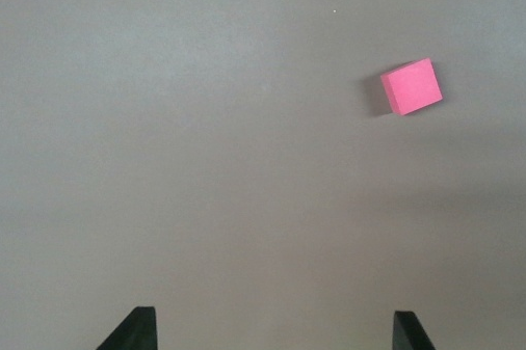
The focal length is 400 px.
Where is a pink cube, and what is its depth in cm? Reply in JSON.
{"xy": [412, 85], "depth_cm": 54.7}
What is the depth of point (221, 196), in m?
0.652
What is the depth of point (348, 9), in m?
0.579
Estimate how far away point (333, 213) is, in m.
0.651
